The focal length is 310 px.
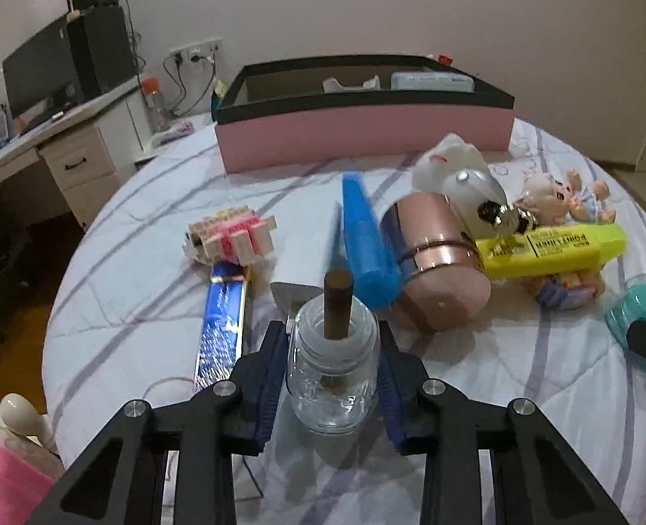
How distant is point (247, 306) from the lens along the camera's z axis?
5.45 inches

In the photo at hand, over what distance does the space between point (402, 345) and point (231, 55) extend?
1.375 metres

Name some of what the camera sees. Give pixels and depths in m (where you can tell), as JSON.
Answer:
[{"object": "glass jar", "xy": [333, 371]}, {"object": "striped bed", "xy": [144, 242], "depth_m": 0.184}, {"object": "pink box", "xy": [363, 135], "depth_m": 0.236}]

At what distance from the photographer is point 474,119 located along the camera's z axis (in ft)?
0.761

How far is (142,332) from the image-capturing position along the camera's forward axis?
0.135m

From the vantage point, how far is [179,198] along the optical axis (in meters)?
0.219

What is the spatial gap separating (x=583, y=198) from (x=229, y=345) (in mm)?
232

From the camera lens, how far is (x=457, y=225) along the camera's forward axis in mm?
125

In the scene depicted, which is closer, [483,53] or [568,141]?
[483,53]

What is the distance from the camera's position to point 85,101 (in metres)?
0.764

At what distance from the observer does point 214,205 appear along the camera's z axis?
8.21 inches

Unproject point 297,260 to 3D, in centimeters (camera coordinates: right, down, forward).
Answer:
(-1.0, -0.1, 12.1)

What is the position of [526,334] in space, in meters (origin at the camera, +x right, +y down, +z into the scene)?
(0.097, 0.036, 0.121)

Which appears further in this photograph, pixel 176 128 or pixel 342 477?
pixel 176 128

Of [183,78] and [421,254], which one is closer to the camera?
[421,254]

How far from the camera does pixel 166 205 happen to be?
0.213 metres

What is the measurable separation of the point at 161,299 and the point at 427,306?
0.441 ft

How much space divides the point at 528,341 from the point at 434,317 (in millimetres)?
52
